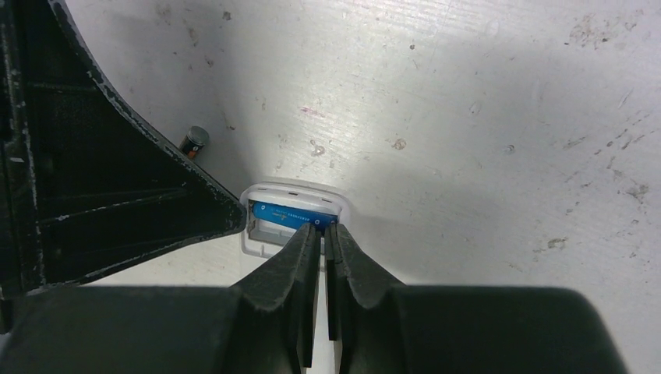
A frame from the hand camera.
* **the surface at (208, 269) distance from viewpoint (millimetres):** 205
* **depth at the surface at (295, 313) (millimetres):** 76
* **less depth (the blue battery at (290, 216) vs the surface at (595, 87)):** surface at (595, 87)
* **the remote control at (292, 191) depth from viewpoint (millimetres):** 166
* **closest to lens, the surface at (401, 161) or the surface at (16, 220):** surface at (16, 220)
